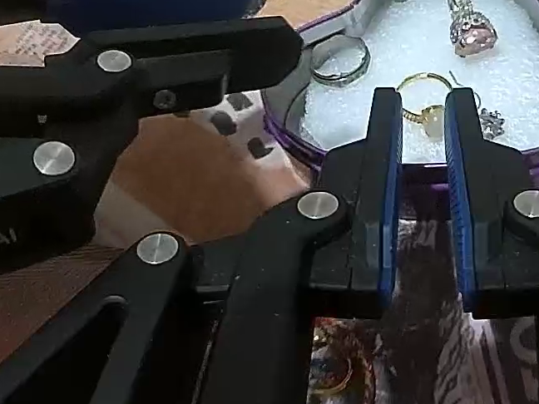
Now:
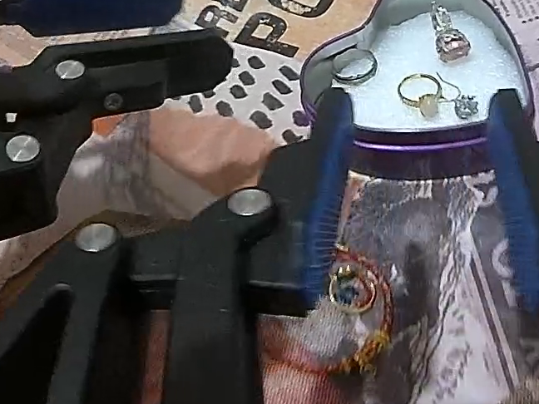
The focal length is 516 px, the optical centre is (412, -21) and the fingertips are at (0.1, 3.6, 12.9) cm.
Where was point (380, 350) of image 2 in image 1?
out of view
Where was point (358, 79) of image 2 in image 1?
[343, 78]
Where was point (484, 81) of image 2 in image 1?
[515, 85]
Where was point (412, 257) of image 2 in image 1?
[404, 325]
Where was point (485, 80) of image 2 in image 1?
[516, 84]
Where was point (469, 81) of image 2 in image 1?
[494, 86]
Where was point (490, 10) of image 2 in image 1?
out of view
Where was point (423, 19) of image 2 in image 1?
out of view
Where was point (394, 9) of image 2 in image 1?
out of view
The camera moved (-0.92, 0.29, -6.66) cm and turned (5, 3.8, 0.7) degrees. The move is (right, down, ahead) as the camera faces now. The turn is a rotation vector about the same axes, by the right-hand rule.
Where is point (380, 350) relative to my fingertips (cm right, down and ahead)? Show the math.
Match in image 1: out of view, so can't triangulate
Estimated depth ≈ 15.6 cm
Right of the camera ≈ -1.2 cm
Down from the camera ≈ 13.9 cm
From the fingertips = (right, down, depth) − fingertips = (-1.2, 13.9, 15.6) − (0.1, 3.6, 12.9) = (-1.3, 10.3, 2.7) cm
Between the fingers? no
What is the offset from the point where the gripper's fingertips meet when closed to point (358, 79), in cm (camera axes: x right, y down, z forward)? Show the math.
Match in image 1: (343, 78)
Lens distortion: small
Without the rotation = (343, 78) rotated by (-5, -3.8, -0.7) degrees = (307, 128)
Shift in x = 307 − 358 = -51 px
Pixels from centre = 307 − 412 = -105 px
Depth = (focal length × move right − pixels from centre × move ahead) / shift = (516 × (-0.92) − (-105) × (-6.66)) / (-51) = (-474.72 − 699.3) / (-51) = -1174.02 / (-51) = 23.0 cm
Right of the camera = (x − centre x) × depth / focal length = (358 − 412) × 23.0 / 516 = -2.4 cm
Down from the camera = (y − centre y) × depth / focal length = (79 − (-21)) × 23.0 / 516 = 4.5 cm
From the fingertips = (right, down, depth) − fingertips = (-2.4, 4.5, 23.0) − (0.1, 3.6, 12.9) = (-2.5, 0.9, 10.1) cm
Between the fingers? no
